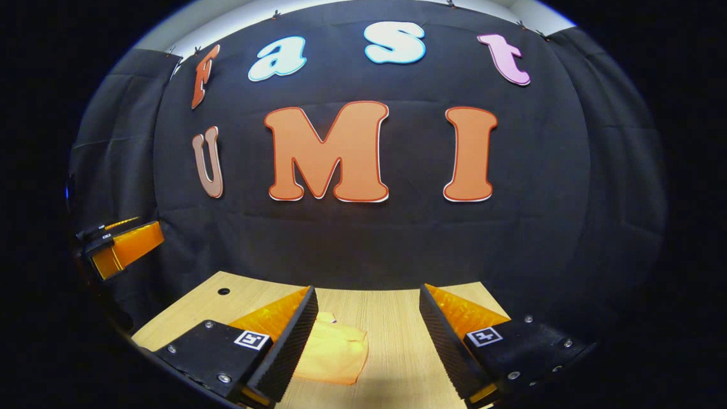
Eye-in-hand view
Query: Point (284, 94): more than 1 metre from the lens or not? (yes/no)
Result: no
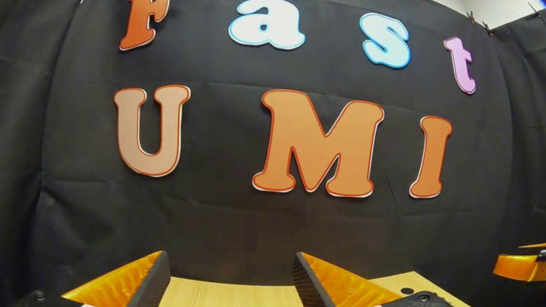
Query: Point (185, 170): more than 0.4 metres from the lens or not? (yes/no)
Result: yes
